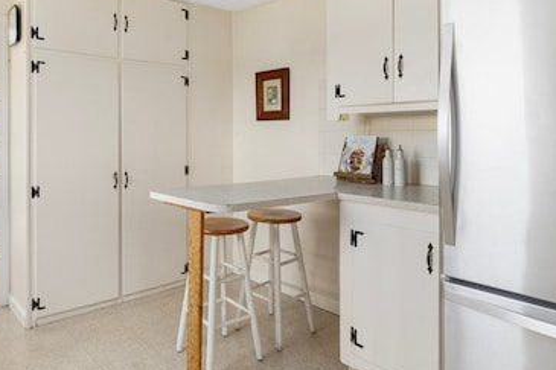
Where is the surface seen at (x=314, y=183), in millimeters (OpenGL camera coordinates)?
(192, 17, -2528)

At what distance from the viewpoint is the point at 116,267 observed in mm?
3090

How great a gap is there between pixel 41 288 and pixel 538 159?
2.73 metres

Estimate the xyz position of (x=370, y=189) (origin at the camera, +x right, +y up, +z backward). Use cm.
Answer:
(46, -1, -237)

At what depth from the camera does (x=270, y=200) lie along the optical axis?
72.9 inches

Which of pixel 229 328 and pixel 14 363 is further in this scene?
pixel 229 328

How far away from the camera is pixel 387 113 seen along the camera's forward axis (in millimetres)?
2690

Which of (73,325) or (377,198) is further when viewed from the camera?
(73,325)

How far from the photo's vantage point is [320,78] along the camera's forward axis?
3.13 m

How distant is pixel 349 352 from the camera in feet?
7.63

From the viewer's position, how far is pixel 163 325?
2839mm

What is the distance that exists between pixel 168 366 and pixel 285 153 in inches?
67.7

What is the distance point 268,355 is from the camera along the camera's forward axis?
254cm

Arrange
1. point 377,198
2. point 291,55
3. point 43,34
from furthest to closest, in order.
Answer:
point 291,55, point 43,34, point 377,198

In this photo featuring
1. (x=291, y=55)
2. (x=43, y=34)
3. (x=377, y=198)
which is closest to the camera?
(x=377, y=198)

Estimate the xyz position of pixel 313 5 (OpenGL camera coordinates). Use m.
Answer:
(0.24, 1.29, -3.11)

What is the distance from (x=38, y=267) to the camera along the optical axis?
8.90 feet

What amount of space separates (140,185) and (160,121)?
20.2 inches

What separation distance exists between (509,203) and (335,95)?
1319 millimetres

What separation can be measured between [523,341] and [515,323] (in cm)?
5

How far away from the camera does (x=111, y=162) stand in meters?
3.01

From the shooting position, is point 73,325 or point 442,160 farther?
point 73,325

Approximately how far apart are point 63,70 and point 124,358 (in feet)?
5.91
